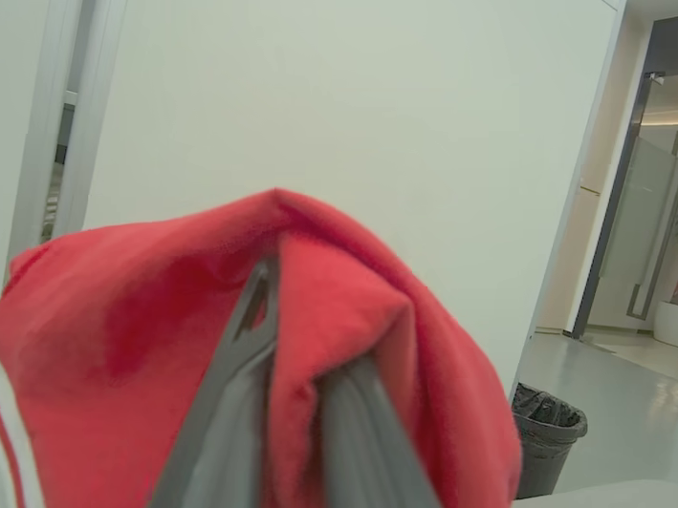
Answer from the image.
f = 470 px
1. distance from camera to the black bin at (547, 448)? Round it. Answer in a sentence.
The z-distance from the camera to the black bin at (547, 448) is 1.16 m.
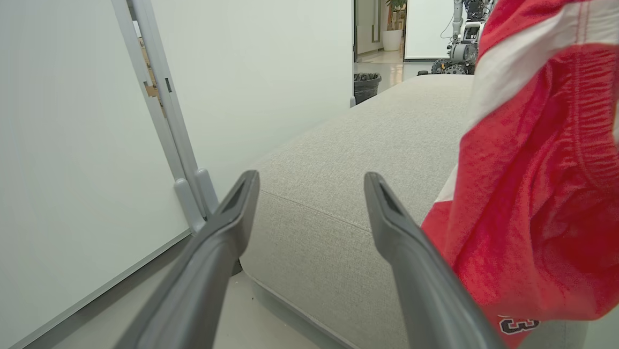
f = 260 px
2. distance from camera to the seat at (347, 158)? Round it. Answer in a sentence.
The z-distance from the camera to the seat at (347, 158) is 0.47 m.
